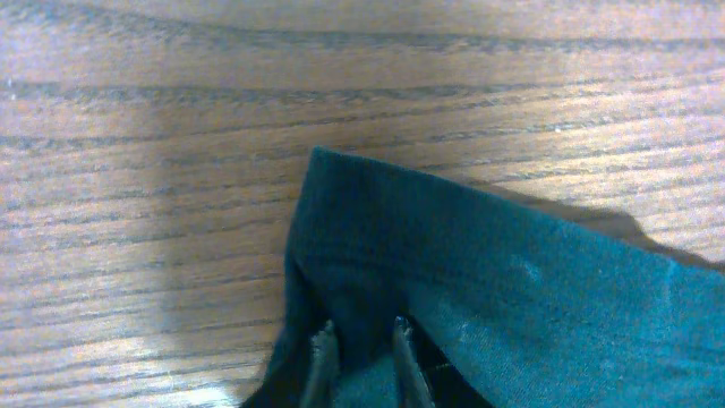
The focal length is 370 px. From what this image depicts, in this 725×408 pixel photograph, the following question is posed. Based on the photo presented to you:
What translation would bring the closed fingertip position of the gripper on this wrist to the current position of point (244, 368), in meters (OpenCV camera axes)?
(-0.031, 0.010, 0.002)

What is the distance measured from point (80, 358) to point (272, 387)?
6.8cm

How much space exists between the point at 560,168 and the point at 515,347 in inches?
1.95

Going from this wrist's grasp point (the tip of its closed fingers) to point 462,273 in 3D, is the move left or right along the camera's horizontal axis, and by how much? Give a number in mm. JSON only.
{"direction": "right", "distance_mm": 26}

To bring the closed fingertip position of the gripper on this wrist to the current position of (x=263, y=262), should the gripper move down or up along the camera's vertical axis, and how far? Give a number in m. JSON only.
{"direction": "up", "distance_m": 0.019}

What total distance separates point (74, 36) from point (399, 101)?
0.08 metres

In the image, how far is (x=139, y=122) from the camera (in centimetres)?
8.8

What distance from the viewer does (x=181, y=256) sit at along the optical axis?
3.63 inches

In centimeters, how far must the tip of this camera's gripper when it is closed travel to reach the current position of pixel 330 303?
1.2

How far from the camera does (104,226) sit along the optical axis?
3.54 inches

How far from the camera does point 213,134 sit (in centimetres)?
8.9

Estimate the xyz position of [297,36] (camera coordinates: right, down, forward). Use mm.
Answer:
(-16, -40, 88)

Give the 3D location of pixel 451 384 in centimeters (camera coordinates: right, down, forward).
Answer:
(1.5, 3.0, 6.2)

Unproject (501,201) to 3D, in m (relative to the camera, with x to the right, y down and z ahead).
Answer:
(0.035, -0.001, 0.094)

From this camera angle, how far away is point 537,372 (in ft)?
0.33

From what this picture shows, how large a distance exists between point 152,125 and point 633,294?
0.431 ft

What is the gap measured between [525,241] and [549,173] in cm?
1.9

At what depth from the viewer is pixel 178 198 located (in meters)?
0.09

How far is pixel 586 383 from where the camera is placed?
10.2 cm

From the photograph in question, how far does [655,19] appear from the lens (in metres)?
0.09

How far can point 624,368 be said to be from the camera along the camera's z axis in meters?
0.10

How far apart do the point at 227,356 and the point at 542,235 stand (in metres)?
0.09
